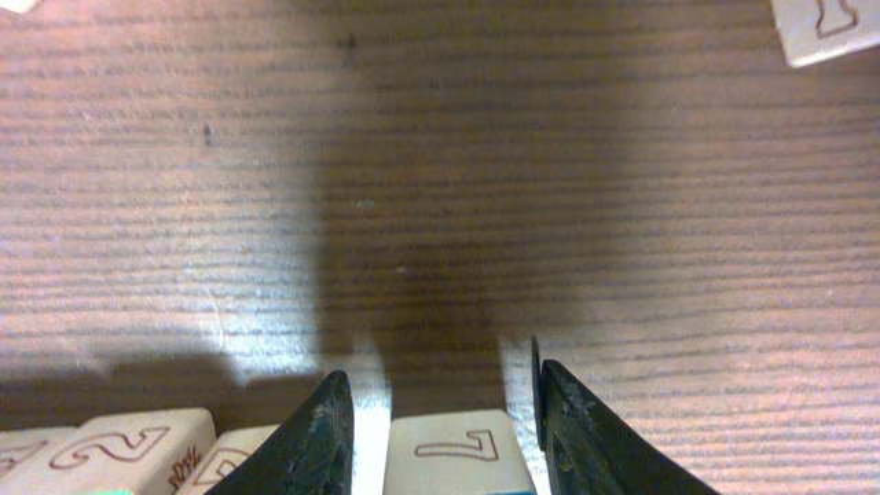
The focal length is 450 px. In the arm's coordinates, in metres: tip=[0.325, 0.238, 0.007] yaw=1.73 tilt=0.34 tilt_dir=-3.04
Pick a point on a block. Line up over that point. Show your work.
Block: pixel (454, 451)
Where the gripper would land: (434, 409)
Gap right in the picture ≈ 0.003 m
Gap up in the picture ≈ -0.004 m
Picture right, in the arm's axes = (cos(yaw), sin(yaw)) = (cos(1.73), sin(1.73)) = (-0.159, 0.987)
Picture up, in the arm's axes = (-sin(yaw), cos(yaw)) = (-0.987, -0.159)
Move = gap right × picture right + gap up × picture up = 0.003 × (-0.159, 0.987) + (-0.004) × (-0.987, -0.159) = (0.003, 0.004) m
Goal = tip + move = (0.325, 0.238) + (0.003, 0.004) = (0.328, 0.242) m
Distance to move = √(0.003² + 0.004²) = 0.005 m
Already lined up (within 0.02 m)? 0.005 < 0.02, so yes
